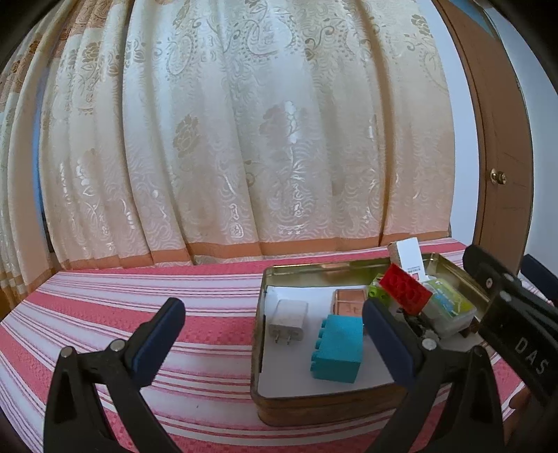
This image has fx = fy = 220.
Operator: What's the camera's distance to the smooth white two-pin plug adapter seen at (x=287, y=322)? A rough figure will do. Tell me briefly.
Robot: Maybe 218mm.
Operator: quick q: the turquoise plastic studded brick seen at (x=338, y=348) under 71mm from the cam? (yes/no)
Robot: No
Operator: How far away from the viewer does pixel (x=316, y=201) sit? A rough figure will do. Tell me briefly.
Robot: 398mm.
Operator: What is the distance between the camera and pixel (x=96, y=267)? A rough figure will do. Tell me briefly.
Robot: Maybe 411mm.
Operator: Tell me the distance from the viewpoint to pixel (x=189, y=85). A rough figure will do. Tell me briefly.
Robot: 303mm or so.
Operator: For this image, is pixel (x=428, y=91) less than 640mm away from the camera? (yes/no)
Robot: Yes
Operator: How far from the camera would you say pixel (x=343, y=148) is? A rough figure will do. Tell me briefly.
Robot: About 377mm from the camera.
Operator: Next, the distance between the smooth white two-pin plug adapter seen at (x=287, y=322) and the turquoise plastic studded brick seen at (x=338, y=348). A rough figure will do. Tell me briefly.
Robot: Looks like 72mm.
